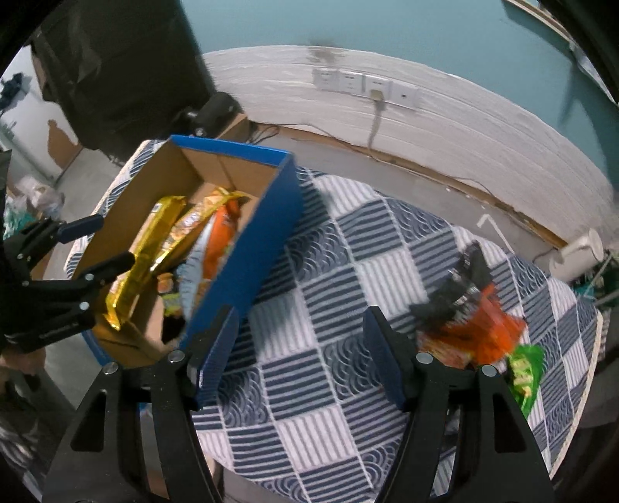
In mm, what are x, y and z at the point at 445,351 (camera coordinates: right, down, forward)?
(153, 106, 200)

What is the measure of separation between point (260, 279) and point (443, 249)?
0.233m

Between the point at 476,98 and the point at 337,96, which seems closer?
the point at 476,98

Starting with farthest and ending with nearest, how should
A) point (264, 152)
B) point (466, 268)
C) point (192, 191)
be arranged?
1. point (192, 191)
2. point (264, 152)
3. point (466, 268)

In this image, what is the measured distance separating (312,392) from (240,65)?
1.002 meters

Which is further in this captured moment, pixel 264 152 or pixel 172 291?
pixel 172 291

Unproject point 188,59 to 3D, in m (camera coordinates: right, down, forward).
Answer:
(-0.441, -0.759, 0.642)

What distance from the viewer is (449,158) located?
64.2cm

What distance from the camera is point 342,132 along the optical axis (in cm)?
80.8

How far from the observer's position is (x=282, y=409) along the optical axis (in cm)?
21.9

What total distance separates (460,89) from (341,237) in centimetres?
58.0

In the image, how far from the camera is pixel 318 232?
310 mm

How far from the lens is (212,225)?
25.0 centimetres

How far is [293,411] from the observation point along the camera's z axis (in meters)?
0.218

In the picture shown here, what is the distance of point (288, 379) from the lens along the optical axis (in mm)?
234

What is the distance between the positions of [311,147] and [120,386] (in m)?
0.964

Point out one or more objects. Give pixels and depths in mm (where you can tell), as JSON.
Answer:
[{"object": "checked cloth", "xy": [348, 271], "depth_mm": 273}, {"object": "white roll", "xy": [577, 255]}]

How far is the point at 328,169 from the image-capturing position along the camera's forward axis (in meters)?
0.840
